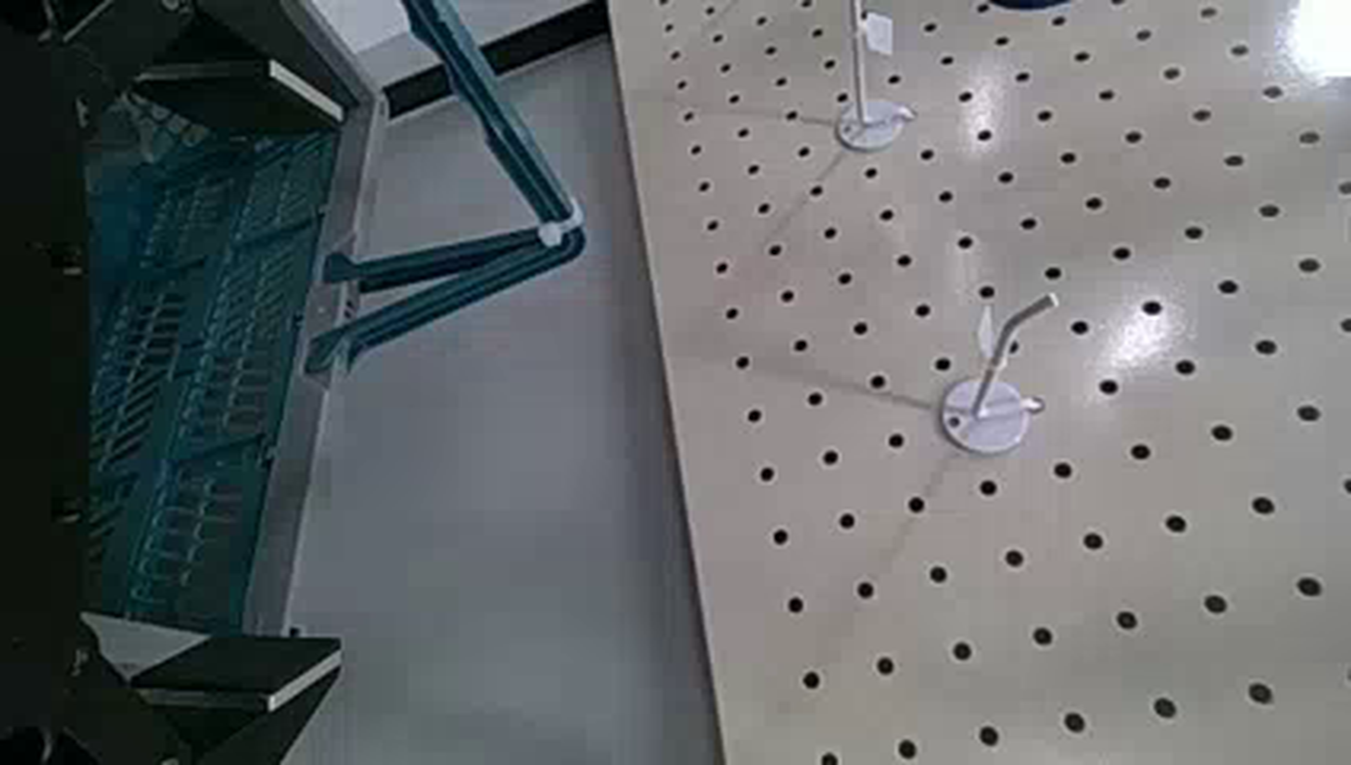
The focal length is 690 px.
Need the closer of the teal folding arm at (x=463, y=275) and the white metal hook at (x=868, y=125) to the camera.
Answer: The teal folding arm
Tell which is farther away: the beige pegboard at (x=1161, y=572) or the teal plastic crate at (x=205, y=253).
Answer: The teal plastic crate
